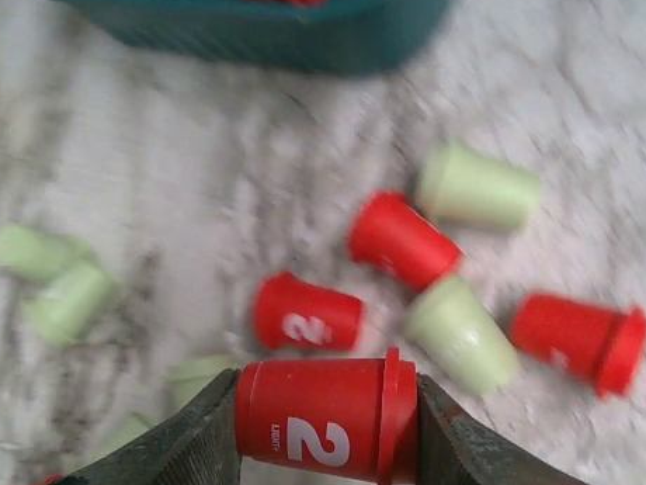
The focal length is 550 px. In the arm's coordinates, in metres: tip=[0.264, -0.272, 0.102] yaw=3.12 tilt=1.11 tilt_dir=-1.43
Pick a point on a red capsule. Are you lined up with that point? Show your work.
Red capsule: pixel (323, 436)
Spot straight below the gripper: (313, 384)
Gap right in the picture ≈ 0.010 m
Gap up in the picture ≈ -0.014 m
Picture right, in the arm's axes = (cos(yaw), sin(yaw)) = (cos(3.12), sin(3.12)) = (-1.000, 0.022)
Picture up, in the arm's axes = (-sin(yaw), cos(yaw)) = (-0.022, -1.000)
Move = gap right × picture right + gap up × picture up = 0.010 × (-1.000, 0.022) + (-0.014) × (-0.022, -1.000) = (-0.010, 0.014) m
New position = tip + move = (0.264, -0.272) + (-0.010, 0.014) = (0.254, -0.258) m
Distance to move = √((-0.010)² + 0.014²) = 0.017 m
Lined up (within 0.02 m)? 0.017 < 0.02, so yes
